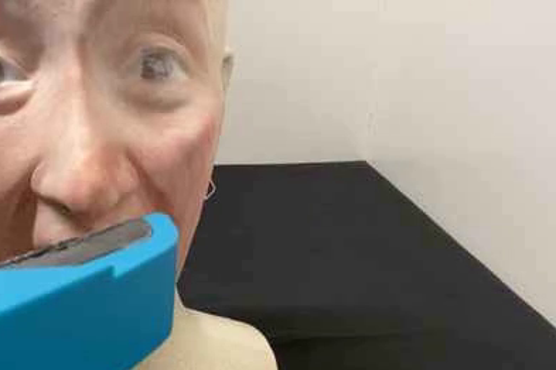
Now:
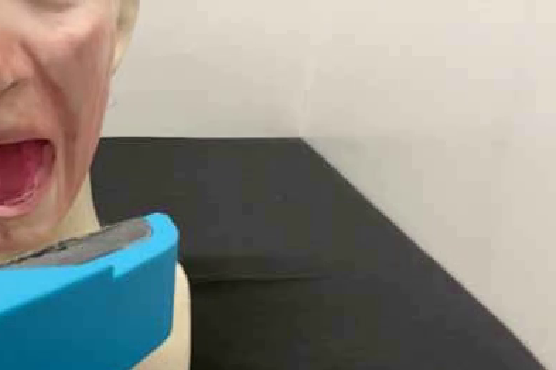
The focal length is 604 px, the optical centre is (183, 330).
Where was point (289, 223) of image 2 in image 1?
[365, 266]
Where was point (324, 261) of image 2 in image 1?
[411, 313]
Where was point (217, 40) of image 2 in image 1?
[276, 64]
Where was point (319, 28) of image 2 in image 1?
[386, 48]
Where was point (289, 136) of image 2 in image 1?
[352, 160]
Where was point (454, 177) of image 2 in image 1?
out of view
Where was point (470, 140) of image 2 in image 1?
out of view
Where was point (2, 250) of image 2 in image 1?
hidden
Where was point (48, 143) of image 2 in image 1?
hidden
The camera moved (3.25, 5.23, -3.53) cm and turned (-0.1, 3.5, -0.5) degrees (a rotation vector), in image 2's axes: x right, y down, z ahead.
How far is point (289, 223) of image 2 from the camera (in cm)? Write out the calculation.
Same point in image 1: (365, 266)
Lens distortion: small
Without the rotation = (365, 266) rotated by (0.1, -3.5, 0.5) degrees = (326, 267)
Parallax in y = 267 - 223 = 44 px
Pixels from centre = 267 - 330 = -63 px
Depth = (focal length * move down - pixels from centre * move ahead) / parallax = (604 * 5.23 - (-63) * (-3.53)) / 44 = (3158.92 - 222.39) / 44 = 2936.53 / 44 = 66.7 cm
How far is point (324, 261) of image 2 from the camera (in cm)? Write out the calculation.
Same point in image 1: (411, 313)
Lens distortion: small
Without the rotation = (411, 313) rotated by (0.1, -3.5, 0.5) degrees = (370, 314)
Parallax in y = 314 - 261 = 53 px
Pixels from centre = 314 - 330 = -16 px
Depth = (focal length * move down - pixels from centre * move ahead) / parallax = (604 * 5.23 - (-16) * (-3.53)) / 53 = (3158.92 - 56.48) / 53 = 3102.44 / 53 = 58.5 cm
